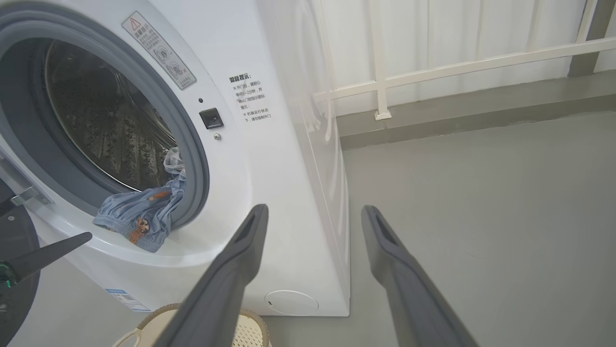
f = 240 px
the surface at column 410, row 90 further from lens than the surface at column 433, row 188
Answer yes or no.
yes
In the actual world, the surface at column 129, row 158 is how far from the white railing at column 457, row 67? Roughly is fine.
1218 millimeters
How far into the scene is the white railing at column 457, row 67, counting from the camera? Roughly is fine.
946 millimeters
Estimate, in the real 3D scene, the distance from the surface at column 391, row 163 to the surface at column 401, row 83. Roughly is fine.
381 millimeters
Which of the surface at column 391, row 163 and the surface at column 129, row 158 is at the greater distance from the camera?
the surface at column 391, row 163
